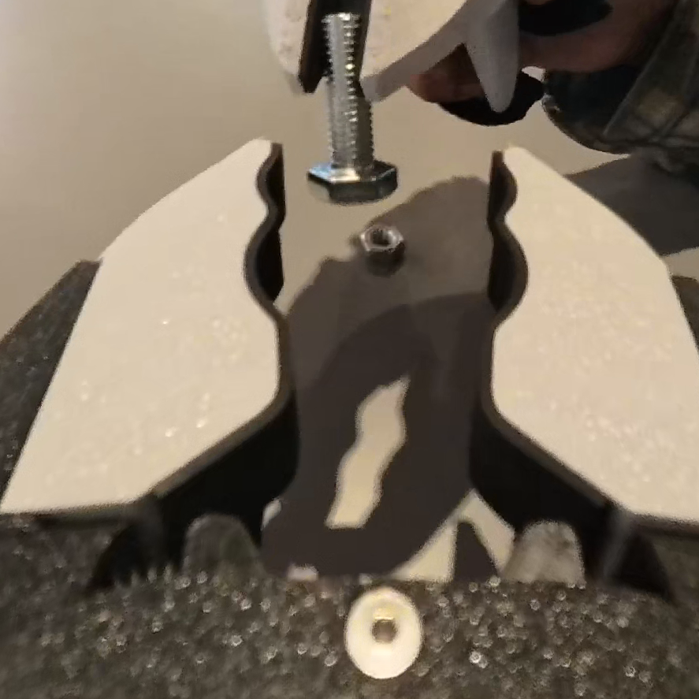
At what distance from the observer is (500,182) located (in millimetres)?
115

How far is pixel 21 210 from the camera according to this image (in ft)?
0.945

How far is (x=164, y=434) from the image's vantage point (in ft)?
0.243

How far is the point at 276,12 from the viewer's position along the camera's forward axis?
0.399 ft

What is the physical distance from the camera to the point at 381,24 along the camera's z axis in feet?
0.356
